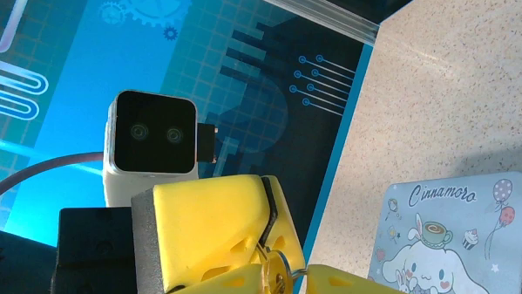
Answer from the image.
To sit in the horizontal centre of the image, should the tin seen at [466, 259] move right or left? left
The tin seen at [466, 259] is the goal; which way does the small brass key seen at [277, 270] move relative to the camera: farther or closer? farther
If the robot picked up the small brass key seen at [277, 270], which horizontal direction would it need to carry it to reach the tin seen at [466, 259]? right
